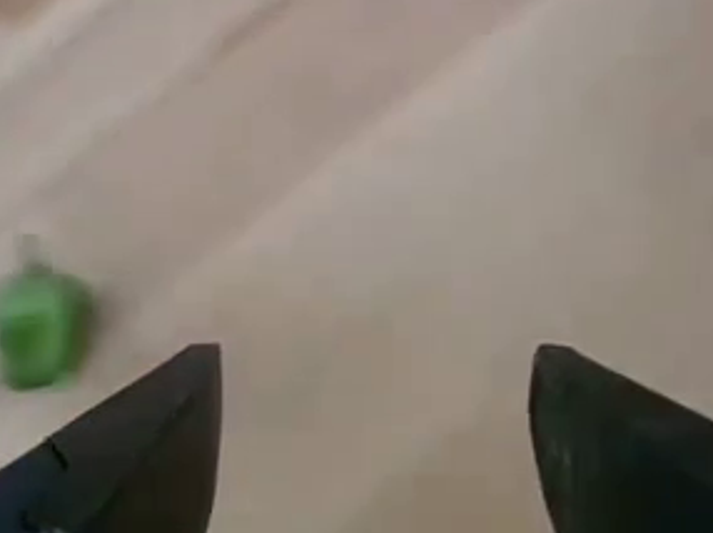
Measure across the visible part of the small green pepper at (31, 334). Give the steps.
True size ≈ 3.4 cm
Opposite edges: (2, 379), (69, 277)
Size in pixels = √((69 − 2)² + (379 − 277)²) = 122 px
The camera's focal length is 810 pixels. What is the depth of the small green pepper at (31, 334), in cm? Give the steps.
Depth = focal length × true size / size in pixels = 810 × 3.4 / 122 = 22.6 cm
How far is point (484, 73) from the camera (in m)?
0.263
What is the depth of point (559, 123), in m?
0.264
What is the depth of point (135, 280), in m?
0.251
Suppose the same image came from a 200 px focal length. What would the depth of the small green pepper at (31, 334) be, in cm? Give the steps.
Depth = focal length × true size / size in pixels = 200 × 3.4 / 122 = 5.6 cm
